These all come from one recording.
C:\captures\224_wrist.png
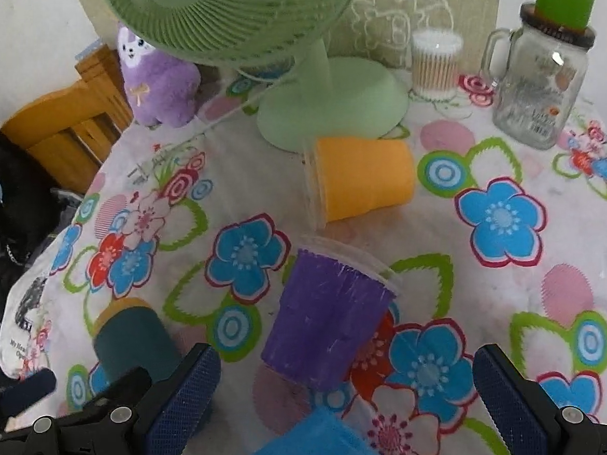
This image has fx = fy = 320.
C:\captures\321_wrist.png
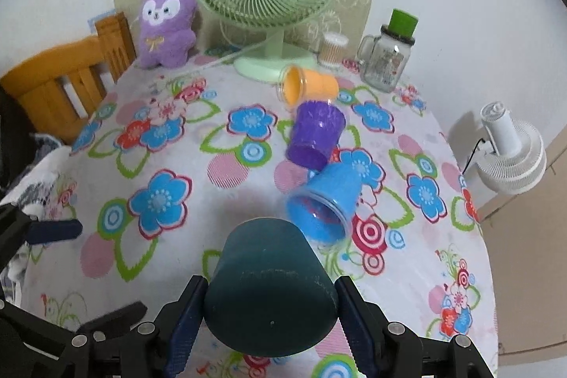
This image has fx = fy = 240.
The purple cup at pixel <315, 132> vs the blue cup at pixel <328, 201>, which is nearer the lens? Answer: blue cup
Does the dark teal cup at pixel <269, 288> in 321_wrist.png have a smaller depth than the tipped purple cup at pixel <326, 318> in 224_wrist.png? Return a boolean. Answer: True
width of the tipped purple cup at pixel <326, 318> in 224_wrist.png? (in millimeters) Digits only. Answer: 58
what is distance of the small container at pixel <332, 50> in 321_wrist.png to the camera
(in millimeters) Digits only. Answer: 411
